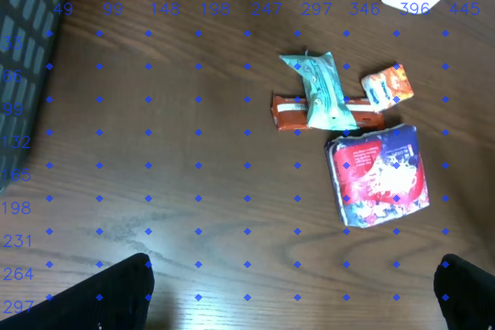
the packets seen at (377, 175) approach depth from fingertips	11.3 inches
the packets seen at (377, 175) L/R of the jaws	right
